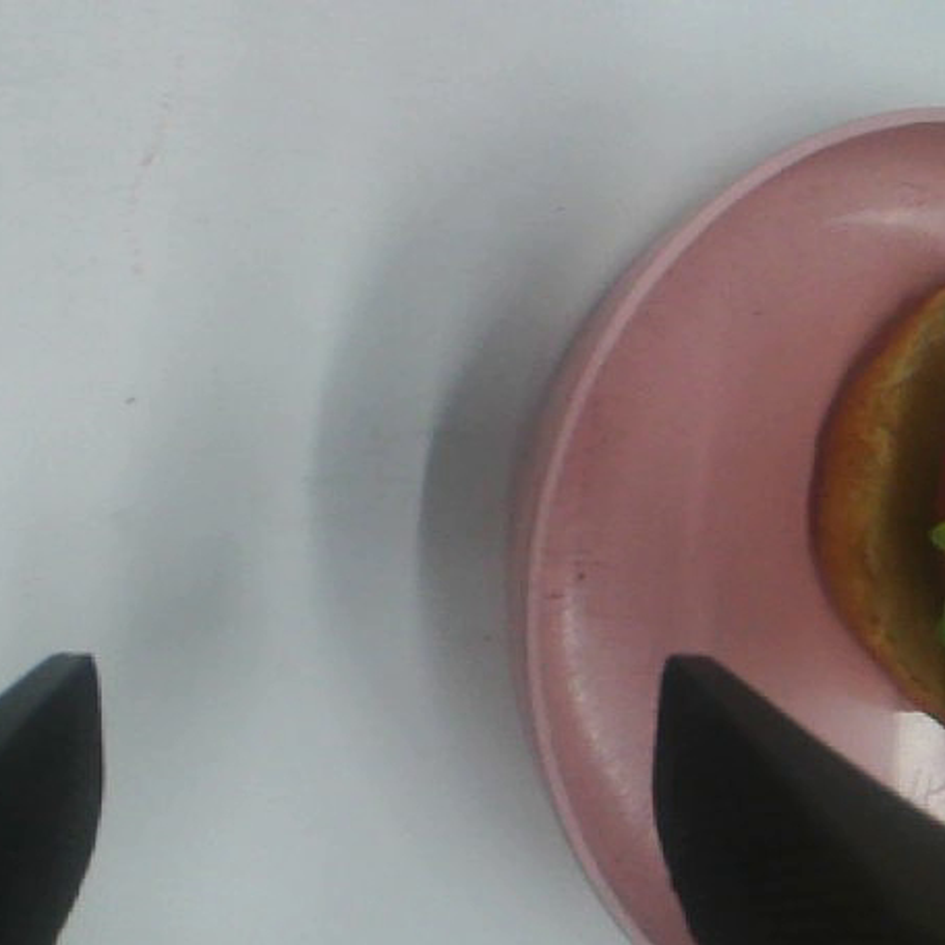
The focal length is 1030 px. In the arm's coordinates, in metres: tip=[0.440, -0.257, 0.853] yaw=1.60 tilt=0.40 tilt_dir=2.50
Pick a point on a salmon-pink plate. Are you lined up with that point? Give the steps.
Salmon-pink plate: at (653, 539)
Going straight down, the gripper lands at: (254, 584)
Offset right in the picture ≈ 0.088 m
Offset up in the picture ≈ 0.007 m
Picture right, in the arm's axes = (cos(yaw), sin(yaw)) = (cos(1.60), sin(1.60)) = (-0.029, 1.000)
Picture up, in the arm's axes = (-sin(yaw), cos(yaw)) = (-1.000, -0.029)
Move = offset right × picture right + offset up × picture up = 0.088 × (-0.029, 1.000) + 0.007 × (-1.000, -0.029) = (-0.010, 0.088) m
Goal = tip + move = (0.440, -0.257) + (-0.010, 0.088) = (0.430, -0.169) m
Length of the move = √((-0.010)² + 0.088²) = 0.089 m
Lined up (within 0.02 m)? 0.089 ≥ 0.02, so no
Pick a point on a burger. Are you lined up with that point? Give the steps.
Burger: at (943, 521)
Going straight down, the gripper lands at: (254, 584)
Offset right in the picture ≈ 0.136 m
Offset up in the picture ≈ 0.014 m
Picture right, in the arm's axes = (cos(yaw), sin(yaw)) = (cos(1.60), sin(1.60)) = (-0.029, 1.000)
Picture up, in the arm's axes = (-sin(yaw), cos(yaw)) = (-1.000, -0.029)
Move = offset right × picture right + offset up × picture up = 0.136 × (-0.029, 1.000) + 0.014 × (-1.000, -0.029) = (-0.018, 0.136) m
Goal = tip + move = (0.440, -0.257) + (-0.018, 0.136) = (0.422, -0.121) m
Length of the move = √((-0.018)² + 0.136²) = 0.137 m
Lined up (within 0.02 m)? 0.137 ≥ 0.02, so no
